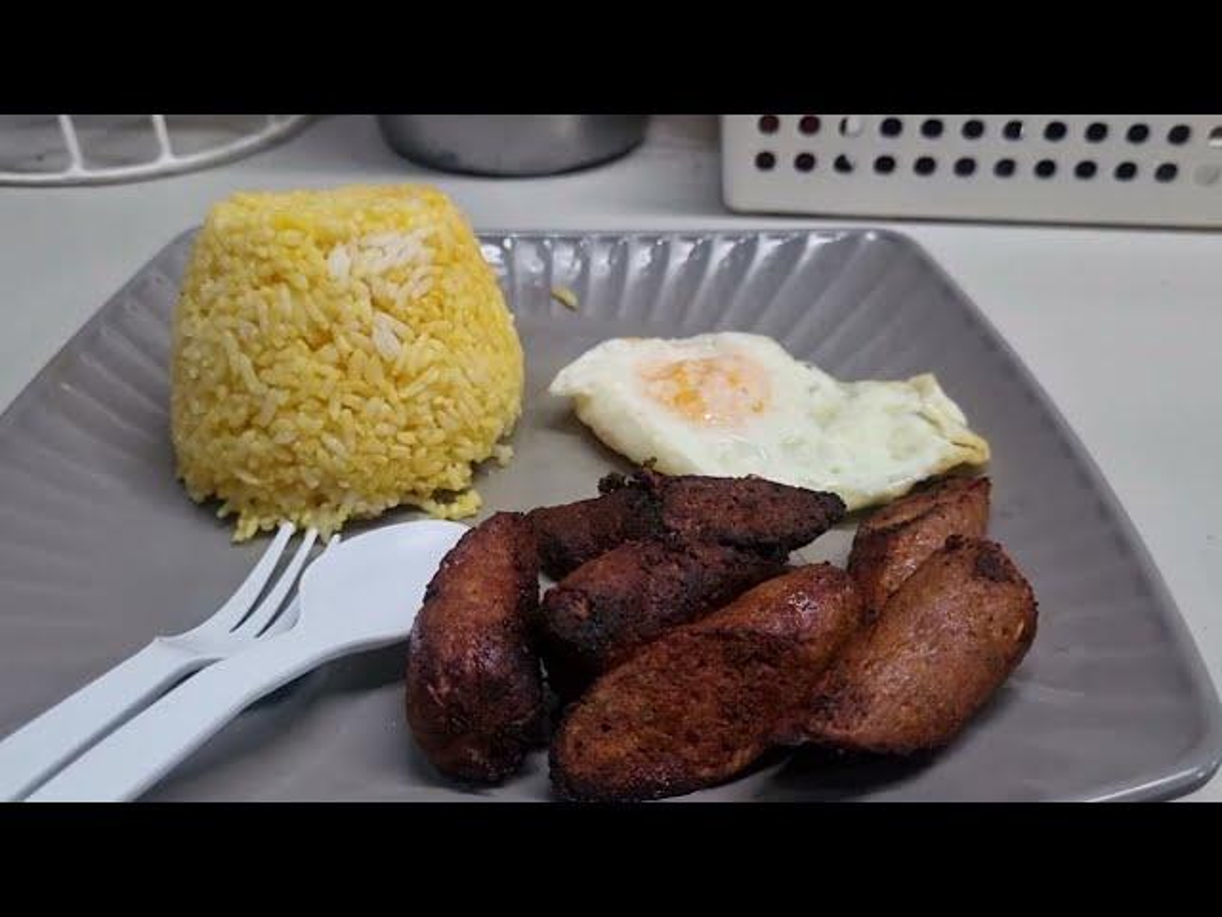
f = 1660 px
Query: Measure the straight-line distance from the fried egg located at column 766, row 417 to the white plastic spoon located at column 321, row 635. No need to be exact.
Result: 14cm
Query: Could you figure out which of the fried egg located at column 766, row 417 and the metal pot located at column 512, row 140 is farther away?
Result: the metal pot
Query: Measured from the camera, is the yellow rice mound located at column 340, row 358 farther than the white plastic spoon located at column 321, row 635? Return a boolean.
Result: true
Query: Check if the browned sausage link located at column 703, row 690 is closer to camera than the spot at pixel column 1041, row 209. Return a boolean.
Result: true
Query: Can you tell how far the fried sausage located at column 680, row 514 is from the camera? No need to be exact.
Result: 38cm
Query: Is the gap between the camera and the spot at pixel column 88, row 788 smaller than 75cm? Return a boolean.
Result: true
